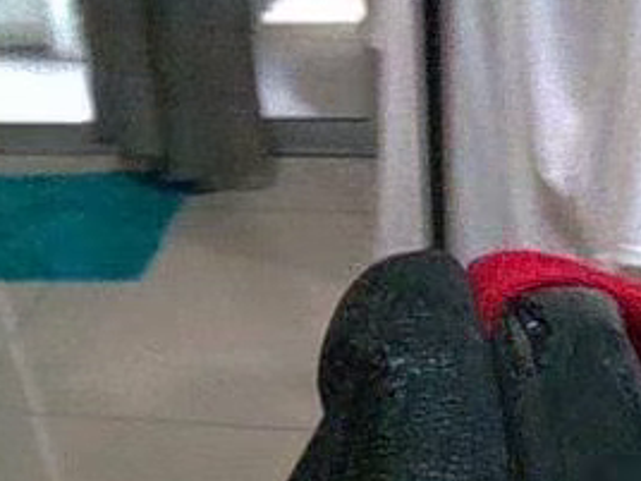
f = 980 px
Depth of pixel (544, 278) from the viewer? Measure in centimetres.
Somewhere near 9.0 centimetres.
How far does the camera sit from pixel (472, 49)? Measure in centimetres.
I'd say 75.9 centimetres.
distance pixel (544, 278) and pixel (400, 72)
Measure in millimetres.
756 millimetres
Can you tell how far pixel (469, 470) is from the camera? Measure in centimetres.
Somewhere near 6.3 centimetres.
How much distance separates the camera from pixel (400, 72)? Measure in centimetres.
Roughly 83.0 centimetres.
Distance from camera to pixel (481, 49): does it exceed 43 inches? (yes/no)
no
